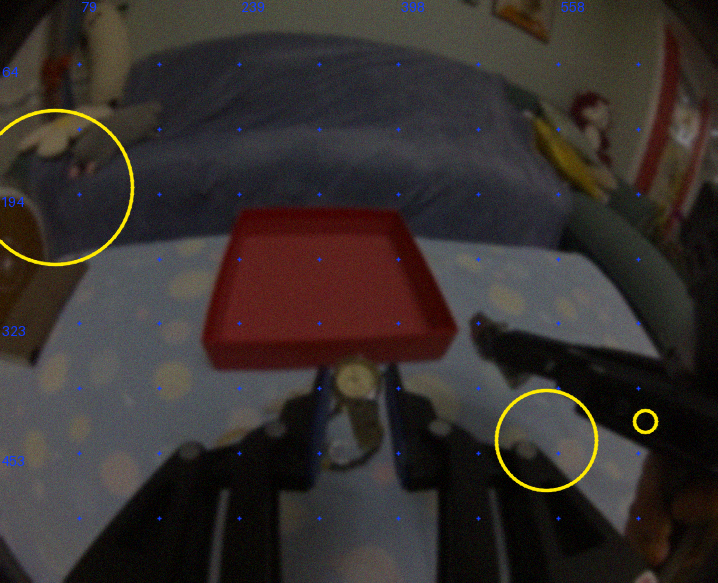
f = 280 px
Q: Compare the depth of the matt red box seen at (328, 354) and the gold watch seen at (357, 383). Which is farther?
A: Probably the matt red box.
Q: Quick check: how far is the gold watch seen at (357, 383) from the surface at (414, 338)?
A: The distance is about 15.7 centimeters.
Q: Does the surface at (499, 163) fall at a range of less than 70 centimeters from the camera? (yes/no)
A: No
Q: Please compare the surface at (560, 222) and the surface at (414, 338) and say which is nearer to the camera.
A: It looks like the surface at (414, 338) is nearer.
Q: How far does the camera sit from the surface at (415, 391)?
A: The camera is 26.4 centimeters from the surface at (415, 391).
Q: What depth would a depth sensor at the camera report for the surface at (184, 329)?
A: That's 27.8 centimeters.
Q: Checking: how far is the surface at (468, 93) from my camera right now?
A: Depth: 113.1 centimeters.
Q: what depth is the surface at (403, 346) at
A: Close to 26.7 centimeters.
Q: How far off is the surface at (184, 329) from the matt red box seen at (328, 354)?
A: Approximately 17.1 centimeters.
